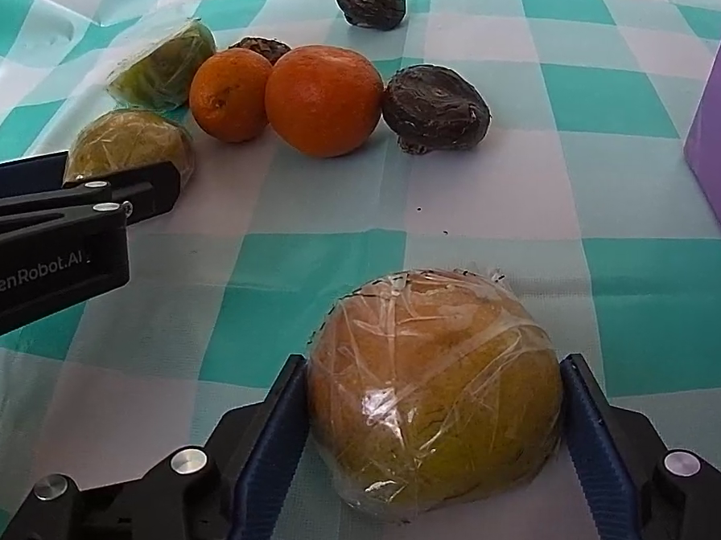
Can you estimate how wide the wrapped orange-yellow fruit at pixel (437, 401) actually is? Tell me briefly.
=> Just about 5.5 cm.
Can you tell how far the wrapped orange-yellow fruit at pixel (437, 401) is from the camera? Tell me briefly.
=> Close to 9.1 cm.
